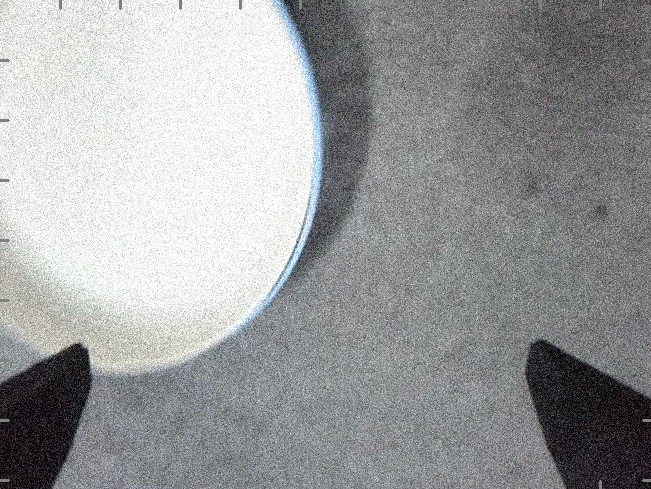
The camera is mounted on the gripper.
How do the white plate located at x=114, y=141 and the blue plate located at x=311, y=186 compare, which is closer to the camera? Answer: blue plate
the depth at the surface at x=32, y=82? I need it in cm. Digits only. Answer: 29.2
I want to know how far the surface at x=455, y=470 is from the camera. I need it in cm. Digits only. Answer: 26.5
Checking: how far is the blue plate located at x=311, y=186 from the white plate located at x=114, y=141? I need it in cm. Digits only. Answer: 10.7
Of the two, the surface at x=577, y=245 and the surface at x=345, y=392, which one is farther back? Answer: surface at x=345, y=392
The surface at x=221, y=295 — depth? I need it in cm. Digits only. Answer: 27.5
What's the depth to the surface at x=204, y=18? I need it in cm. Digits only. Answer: 24.3
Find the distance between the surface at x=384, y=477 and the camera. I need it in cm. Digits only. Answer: 27.9
